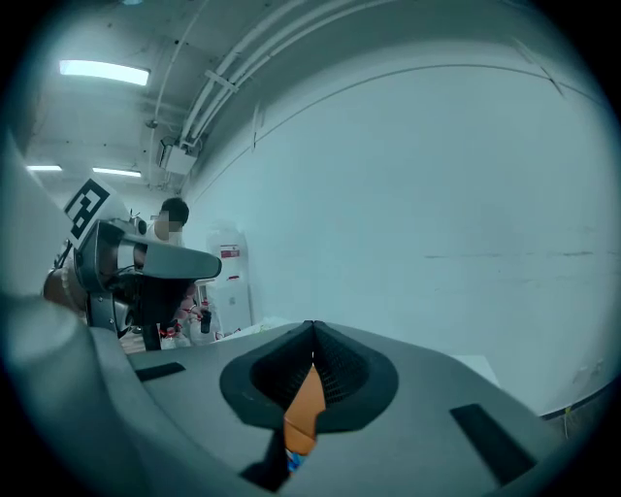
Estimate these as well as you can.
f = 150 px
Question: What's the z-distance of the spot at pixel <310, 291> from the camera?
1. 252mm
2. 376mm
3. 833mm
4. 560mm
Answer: 3. 833mm

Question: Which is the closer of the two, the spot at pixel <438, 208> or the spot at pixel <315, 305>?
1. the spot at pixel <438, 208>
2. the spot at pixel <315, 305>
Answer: 1. the spot at pixel <438, 208>

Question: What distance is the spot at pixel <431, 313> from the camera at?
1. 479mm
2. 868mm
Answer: 1. 479mm

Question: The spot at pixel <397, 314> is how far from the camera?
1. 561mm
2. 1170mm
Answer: 1. 561mm

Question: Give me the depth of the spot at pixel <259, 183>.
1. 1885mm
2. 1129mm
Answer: 2. 1129mm

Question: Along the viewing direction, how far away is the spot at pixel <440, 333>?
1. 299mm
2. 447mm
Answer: 2. 447mm

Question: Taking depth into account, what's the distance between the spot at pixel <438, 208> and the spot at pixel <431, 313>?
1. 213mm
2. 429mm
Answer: 2. 429mm

